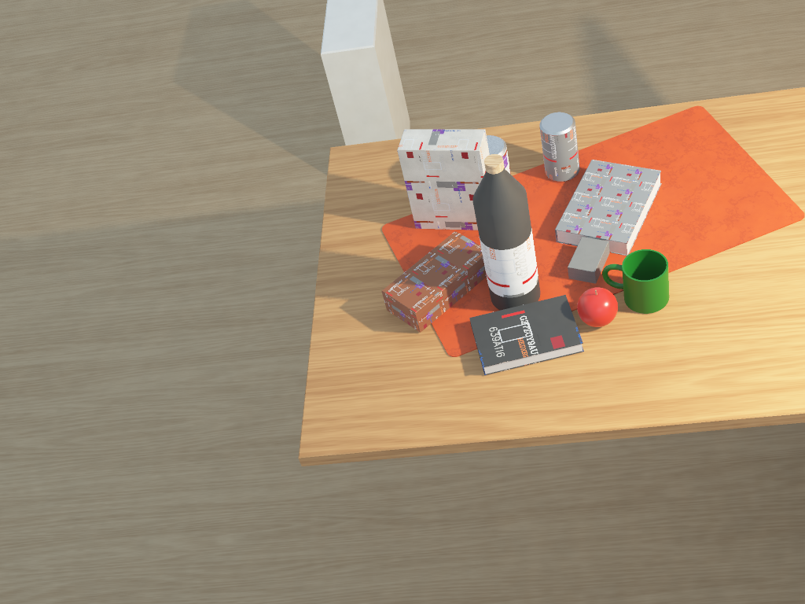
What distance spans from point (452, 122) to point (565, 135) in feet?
5.543

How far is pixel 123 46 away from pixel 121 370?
1.667 meters

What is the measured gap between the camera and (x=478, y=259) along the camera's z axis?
2.107m

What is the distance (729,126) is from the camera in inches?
90.92

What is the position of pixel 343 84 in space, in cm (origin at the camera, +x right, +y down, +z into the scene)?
(-16.6, -61.7, 339.4)

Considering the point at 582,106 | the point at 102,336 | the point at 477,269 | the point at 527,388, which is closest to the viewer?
the point at 527,388

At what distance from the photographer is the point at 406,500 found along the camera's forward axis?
9.493ft

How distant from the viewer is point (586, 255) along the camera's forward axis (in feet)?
6.874

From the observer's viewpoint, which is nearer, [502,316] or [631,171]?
[502,316]

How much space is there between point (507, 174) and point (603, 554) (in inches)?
45.17

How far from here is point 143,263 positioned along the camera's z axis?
366.0cm

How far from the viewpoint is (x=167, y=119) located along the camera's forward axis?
4159 millimetres

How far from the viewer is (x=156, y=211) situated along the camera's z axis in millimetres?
3821

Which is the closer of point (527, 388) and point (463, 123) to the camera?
point (527, 388)

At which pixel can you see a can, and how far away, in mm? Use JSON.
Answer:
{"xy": [560, 146], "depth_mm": 2215}

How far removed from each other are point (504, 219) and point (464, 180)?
0.252 meters

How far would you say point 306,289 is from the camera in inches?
135.97

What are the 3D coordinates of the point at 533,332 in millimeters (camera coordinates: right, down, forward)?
(220, 51, 2009)
